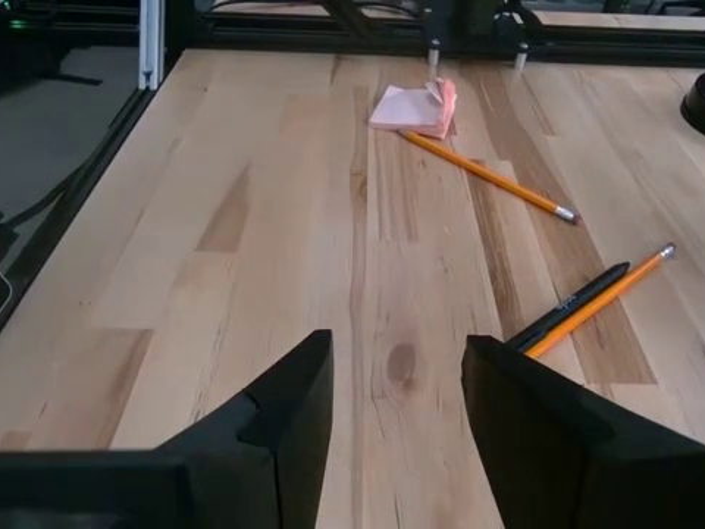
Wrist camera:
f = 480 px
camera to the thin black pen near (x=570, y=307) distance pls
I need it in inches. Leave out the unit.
12.1

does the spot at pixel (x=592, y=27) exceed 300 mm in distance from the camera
Yep.

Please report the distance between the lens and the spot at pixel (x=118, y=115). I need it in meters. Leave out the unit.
0.475

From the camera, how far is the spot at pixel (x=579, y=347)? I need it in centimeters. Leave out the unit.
29.5

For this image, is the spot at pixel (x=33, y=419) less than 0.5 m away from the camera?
Yep.

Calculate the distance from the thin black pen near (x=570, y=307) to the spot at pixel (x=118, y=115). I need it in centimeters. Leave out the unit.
45.0

